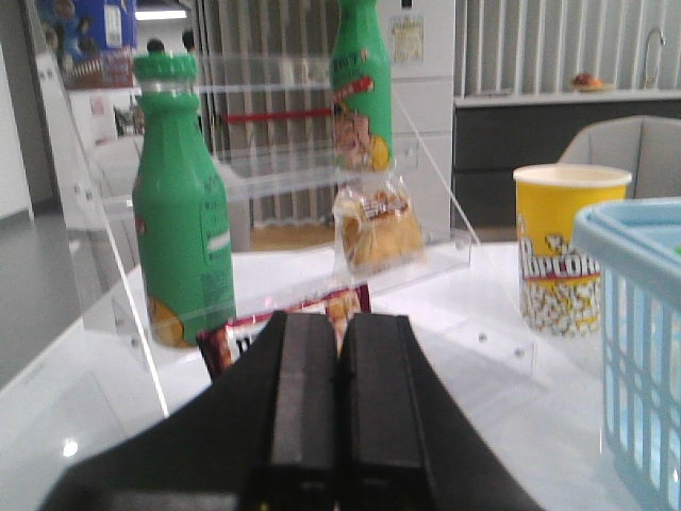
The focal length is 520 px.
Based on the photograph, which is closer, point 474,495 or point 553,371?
point 474,495

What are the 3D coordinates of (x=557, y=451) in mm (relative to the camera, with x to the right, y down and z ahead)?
(168, 172, 411)

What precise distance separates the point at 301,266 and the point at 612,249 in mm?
600

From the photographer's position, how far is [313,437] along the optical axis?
0.07 metres

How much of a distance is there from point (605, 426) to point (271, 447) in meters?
0.41

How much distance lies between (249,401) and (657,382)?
12.62 inches

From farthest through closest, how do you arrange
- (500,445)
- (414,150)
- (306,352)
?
(414,150) > (500,445) > (306,352)

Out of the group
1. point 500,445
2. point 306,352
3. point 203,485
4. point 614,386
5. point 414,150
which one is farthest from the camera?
point 414,150

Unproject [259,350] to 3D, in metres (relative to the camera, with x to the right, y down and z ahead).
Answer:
(-0.015, 0.022, 0.097)

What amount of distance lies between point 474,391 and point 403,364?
1.433 feet

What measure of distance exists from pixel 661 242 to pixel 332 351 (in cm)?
38.2

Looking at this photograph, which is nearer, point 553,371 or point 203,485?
point 203,485

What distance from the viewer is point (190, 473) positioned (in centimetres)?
6.3

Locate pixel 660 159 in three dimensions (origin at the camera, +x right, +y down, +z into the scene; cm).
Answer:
(91.5, -20.9, 151.0)

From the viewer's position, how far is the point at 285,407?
0.266 feet

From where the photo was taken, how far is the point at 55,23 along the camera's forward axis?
1.437 ft

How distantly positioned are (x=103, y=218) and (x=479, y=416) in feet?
1.14

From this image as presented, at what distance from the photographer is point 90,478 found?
60 mm

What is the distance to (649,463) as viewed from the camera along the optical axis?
339 millimetres

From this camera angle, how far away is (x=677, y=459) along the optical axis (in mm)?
308

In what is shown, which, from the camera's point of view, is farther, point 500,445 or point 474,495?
point 500,445

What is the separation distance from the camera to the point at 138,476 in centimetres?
6.1

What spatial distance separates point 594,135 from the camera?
1581 millimetres
